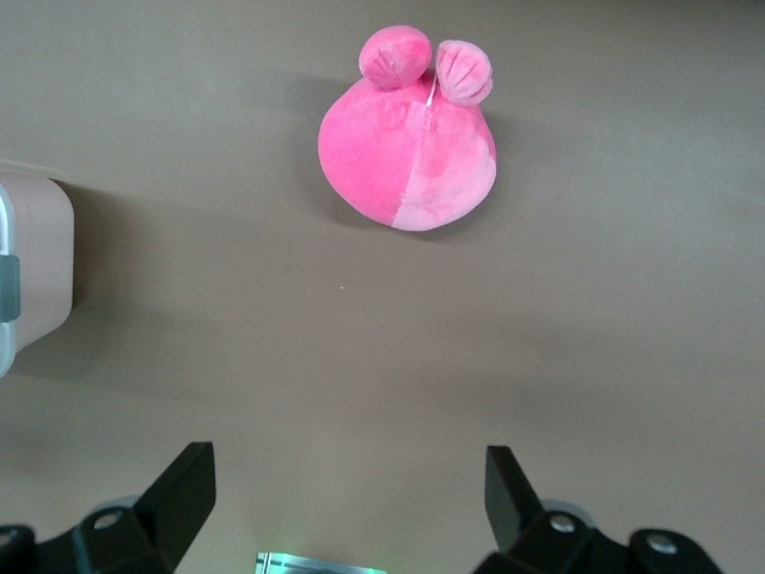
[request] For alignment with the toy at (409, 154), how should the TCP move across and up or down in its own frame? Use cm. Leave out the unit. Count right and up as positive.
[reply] 3.5, 15.0
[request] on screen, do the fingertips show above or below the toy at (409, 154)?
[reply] below
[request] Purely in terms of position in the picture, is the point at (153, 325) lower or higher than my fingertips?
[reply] higher
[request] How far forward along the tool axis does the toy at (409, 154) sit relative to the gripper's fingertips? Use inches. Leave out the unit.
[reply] 10.8
